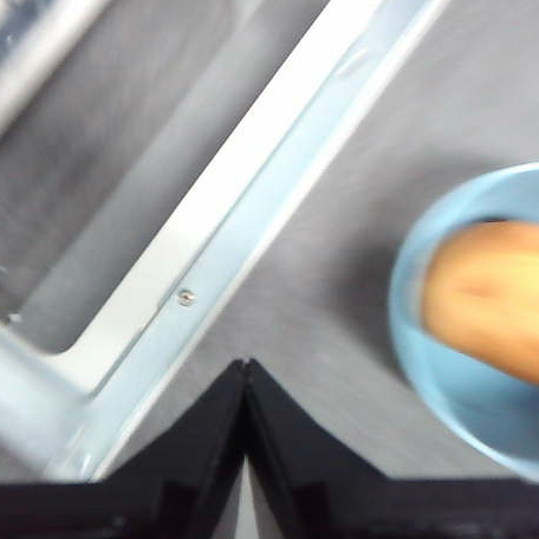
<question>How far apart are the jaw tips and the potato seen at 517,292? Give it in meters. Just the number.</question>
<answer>0.138</answer>
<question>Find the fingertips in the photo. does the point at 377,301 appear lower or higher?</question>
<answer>higher</answer>
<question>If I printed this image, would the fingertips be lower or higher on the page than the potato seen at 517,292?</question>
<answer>lower</answer>
